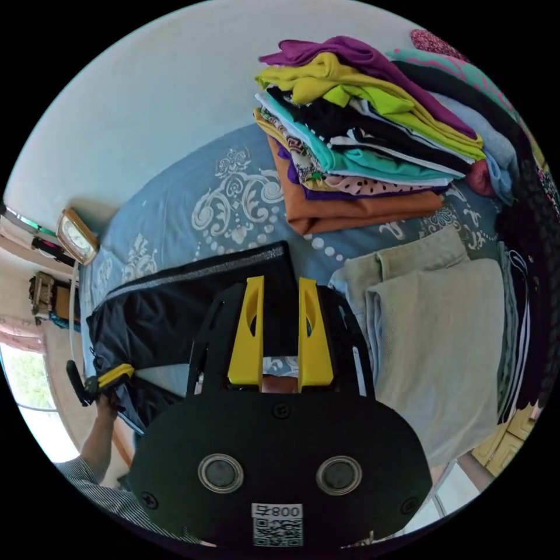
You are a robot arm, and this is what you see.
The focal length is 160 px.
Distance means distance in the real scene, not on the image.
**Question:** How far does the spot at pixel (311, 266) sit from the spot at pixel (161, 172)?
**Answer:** 63.7 cm

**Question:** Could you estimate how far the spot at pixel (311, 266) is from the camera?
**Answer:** 23.6 cm

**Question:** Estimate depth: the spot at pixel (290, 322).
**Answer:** 22.4 cm

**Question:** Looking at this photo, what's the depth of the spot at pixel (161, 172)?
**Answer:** 40.9 cm

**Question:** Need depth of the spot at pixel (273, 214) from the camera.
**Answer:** 26.6 cm

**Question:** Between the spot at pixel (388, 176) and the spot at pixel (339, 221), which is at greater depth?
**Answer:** the spot at pixel (339, 221)

